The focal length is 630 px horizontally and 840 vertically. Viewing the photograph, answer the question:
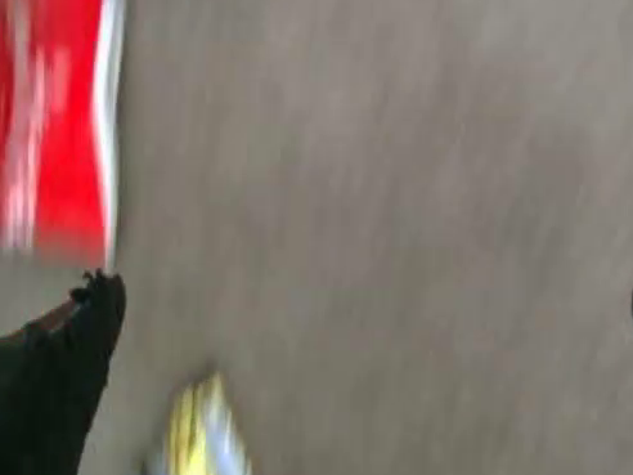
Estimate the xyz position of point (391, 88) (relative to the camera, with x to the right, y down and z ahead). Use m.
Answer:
(0.048, -0.070, 0.400)

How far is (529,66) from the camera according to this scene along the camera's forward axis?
16.30 inches

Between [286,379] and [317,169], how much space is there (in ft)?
0.321

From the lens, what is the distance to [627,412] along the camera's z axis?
1.144 feet

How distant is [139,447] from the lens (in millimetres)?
321

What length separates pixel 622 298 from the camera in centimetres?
37.0

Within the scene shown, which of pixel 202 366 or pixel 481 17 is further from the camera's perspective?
pixel 481 17

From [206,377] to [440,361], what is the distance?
13.0 cm

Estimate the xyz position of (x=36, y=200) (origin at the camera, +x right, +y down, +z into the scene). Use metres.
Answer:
(-0.149, -0.014, 0.340)

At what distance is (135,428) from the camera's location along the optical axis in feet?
1.063

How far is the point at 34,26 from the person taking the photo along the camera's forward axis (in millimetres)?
365

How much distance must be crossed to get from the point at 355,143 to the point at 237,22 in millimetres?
96

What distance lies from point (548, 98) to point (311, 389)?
0.695ft

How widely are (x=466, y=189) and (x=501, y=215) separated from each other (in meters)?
0.024

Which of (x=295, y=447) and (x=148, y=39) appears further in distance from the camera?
(x=148, y=39)

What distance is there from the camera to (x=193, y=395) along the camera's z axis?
33.1 cm

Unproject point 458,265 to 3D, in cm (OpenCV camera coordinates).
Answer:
(8.4, 1.3, 36.7)

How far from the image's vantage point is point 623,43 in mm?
427

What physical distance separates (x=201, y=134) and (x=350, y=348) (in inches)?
5.14

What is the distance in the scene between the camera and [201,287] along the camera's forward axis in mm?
350
